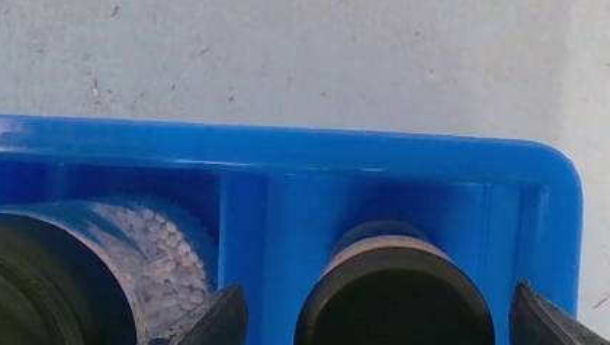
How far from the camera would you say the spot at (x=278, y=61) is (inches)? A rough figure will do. The camera is 9 inches from the spot at (x=278, y=61).
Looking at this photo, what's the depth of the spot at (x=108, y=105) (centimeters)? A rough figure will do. I'd say 24 centimeters.
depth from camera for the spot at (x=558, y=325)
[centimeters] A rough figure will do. 11 centimeters or so.
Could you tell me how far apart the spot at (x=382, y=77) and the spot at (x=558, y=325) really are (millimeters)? Looks like 140 millimeters.
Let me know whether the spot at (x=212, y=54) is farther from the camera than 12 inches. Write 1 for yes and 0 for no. 0
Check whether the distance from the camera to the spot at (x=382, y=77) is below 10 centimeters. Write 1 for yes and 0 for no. 0
